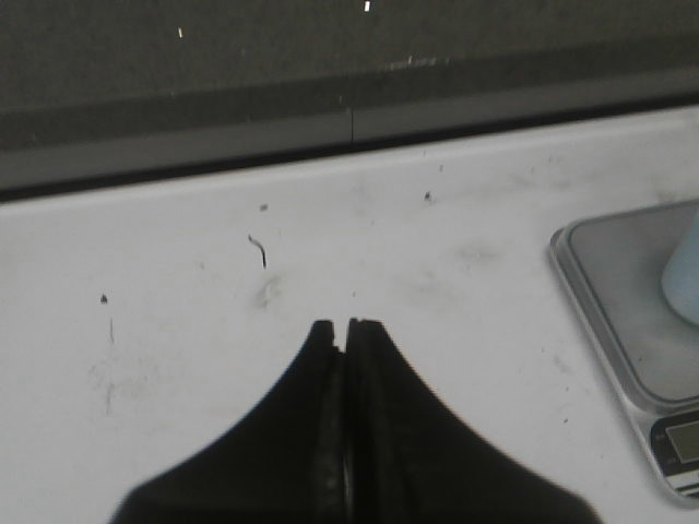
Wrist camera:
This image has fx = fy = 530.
Point <407, 319> nearer to the lens than point <365, 145>? Write 1 for yes and 0 for no.
1

Estimate the real-world distance between point <564, 49> and point <245, 22>. Measure in cm.
The distance from point <564, 49> to point <245, 22> is 26.8 cm.

What is the direct line distance between point <407, 319> and point <565, 417>, in cm?
The vector from point <407, 319> to point <565, 417> has a length of 12.5 cm.

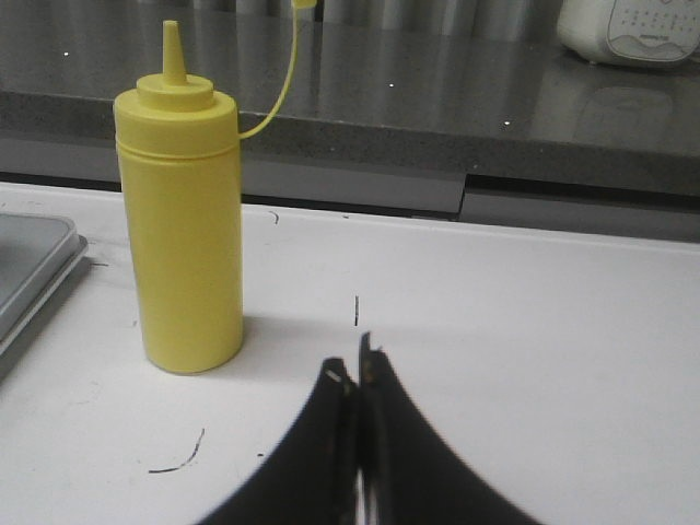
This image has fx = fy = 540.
Point <646, 341> nearer to the lens than point <175, 200>? Write 1 for yes and 0 for no.
0

Estimate the real-world distance between point <68, 476> and point <175, 200>. Measure in cm.
The distance from point <68, 476> to point <175, 200> is 14.7 cm.

What is the direct line distance between point <89, 428> and point <118, 226>, in cm?
The vector from point <89, 428> to point <118, 226> has a length of 23.5 cm.

